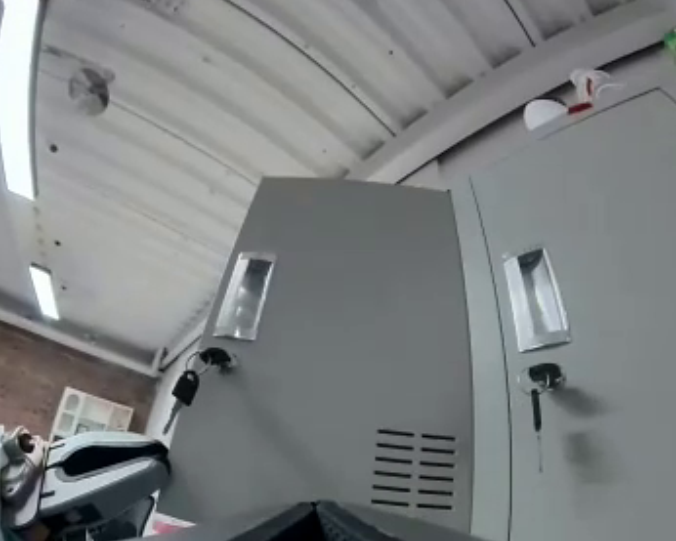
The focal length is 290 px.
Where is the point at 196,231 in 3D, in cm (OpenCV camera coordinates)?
(-102.0, -32.2, 207.7)

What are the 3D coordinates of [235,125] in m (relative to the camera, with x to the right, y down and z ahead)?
(-0.501, -0.757, 1.468)

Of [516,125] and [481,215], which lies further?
[516,125]

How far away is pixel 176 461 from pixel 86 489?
7.6 cm

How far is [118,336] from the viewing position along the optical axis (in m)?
3.81

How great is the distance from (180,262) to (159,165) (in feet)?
3.17

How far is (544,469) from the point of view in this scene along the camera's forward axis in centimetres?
15.1

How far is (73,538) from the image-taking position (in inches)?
4.29

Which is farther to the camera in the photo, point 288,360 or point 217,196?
point 217,196

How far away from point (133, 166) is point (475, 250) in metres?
2.03

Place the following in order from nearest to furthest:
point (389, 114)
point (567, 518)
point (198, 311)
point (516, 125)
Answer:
1. point (567, 518)
2. point (516, 125)
3. point (389, 114)
4. point (198, 311)

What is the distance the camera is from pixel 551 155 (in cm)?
29.9

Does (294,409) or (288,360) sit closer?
(294,409)

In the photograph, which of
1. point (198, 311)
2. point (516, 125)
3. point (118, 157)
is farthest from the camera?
point (198, 311)

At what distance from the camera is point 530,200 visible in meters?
0.29

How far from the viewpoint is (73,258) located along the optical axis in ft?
7.72

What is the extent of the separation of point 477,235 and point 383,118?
4.170ft

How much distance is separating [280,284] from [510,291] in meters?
0.22

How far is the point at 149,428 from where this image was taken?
3.19 metres

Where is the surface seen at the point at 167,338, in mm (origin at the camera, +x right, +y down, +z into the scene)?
(-2414, 861, 3698)

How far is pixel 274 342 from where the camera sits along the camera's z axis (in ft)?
0.84

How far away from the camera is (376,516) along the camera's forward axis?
0.08 m

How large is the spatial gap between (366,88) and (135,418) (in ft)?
14.94
